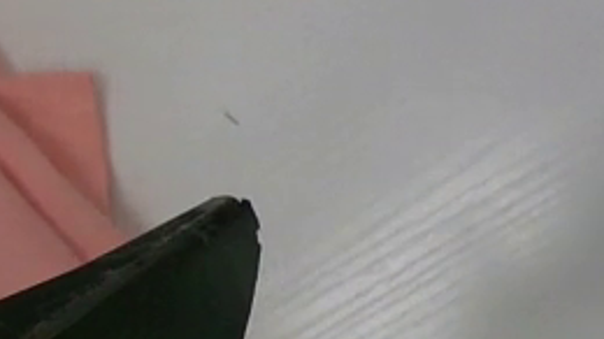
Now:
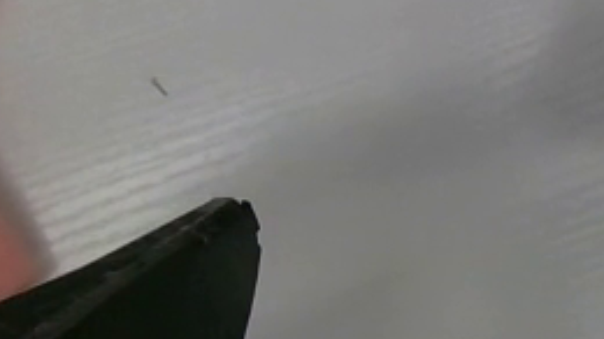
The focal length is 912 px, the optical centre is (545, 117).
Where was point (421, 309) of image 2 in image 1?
[475, 250]
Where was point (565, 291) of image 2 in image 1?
[599, 209]
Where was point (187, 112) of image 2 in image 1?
[254, 131]
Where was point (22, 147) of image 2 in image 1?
[144, 186]
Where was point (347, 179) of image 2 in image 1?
[389, 155]
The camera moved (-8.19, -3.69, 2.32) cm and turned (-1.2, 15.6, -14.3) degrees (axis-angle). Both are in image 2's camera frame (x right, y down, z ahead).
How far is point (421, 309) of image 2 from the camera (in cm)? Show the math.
In image 1: (475, 250)
Lens distortion: small
Without the rotation = (475, 250) rotated by (1.2, -15.6, 14.3) degrees = (185, 184)
Disparity in x = 185 - 421 = -236 px
Pixels from centre = 185 - 545 = -360 px
Depth = (focal length * move right - pixels from centre * move ahead) / disparity = (912 * (-8.19) - (-360) * 2.32) / (-236) = (-7469.28 - (-835.2)) / (-236) = -6634.08 / (-236) = 28.1 cm
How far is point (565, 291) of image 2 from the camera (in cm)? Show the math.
In image 1: (599, 209)
Lens distortion: small
Without the rotation = (599, 209) rotated by (1.2, -15.6, 14.3) degrees = (327, 171)
Disparity in x = 327 - 565 = -238 px
Pixels from centre = 327 - 545 = -218 px
Depth = (focal length * move right - pixels from centre * move ahead) / disparity = (912 * (-8.19) - (-218) * 2.32) / (-238) = (-7469.28 - (-505.76)) / (-238) = -6963.52 / (-238) = 29.3 cm
